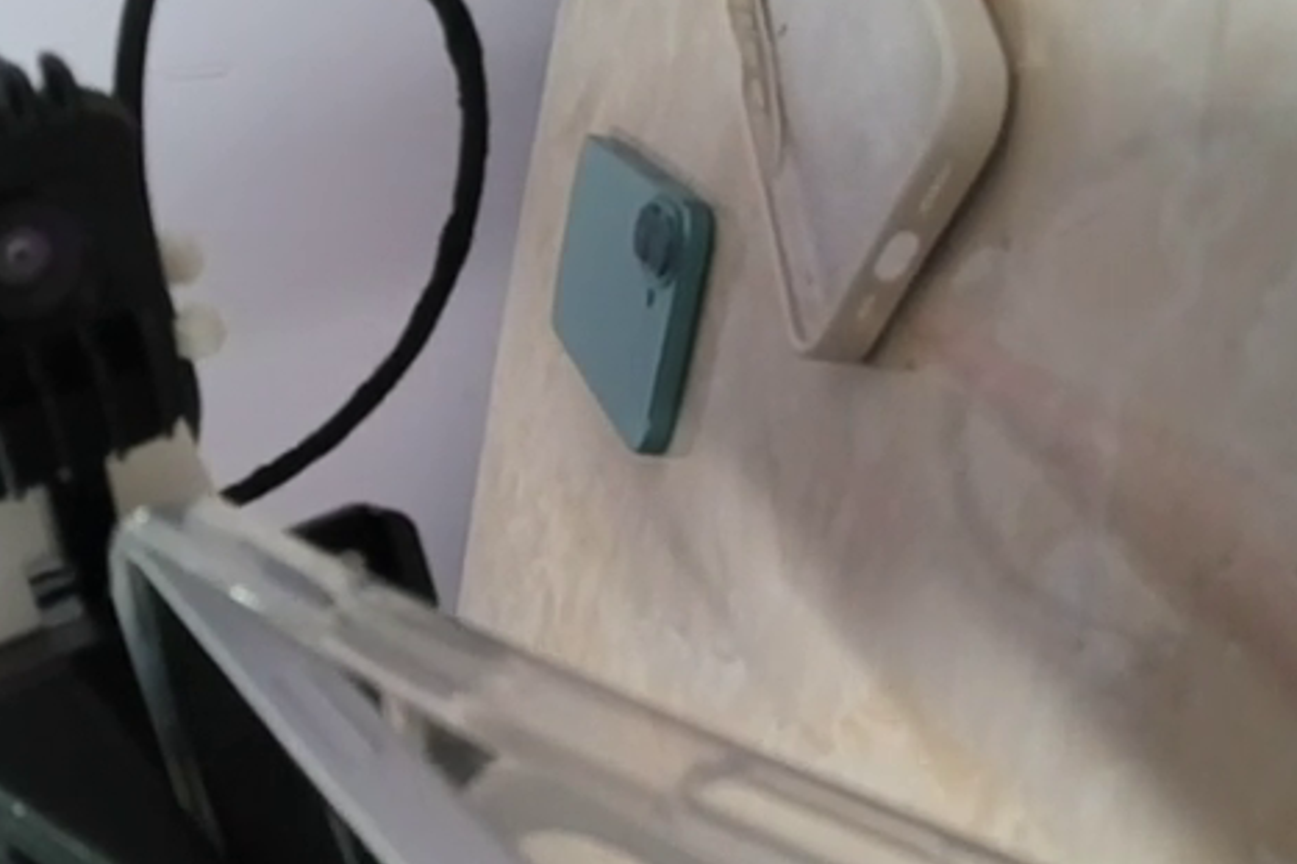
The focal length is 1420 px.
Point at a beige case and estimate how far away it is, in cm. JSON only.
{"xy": [873, 65], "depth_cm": 26.5}
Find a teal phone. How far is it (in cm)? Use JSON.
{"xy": [640, 237], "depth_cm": 38.9}
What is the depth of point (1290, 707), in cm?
15.5
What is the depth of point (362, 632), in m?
0.125
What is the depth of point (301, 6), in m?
0.604
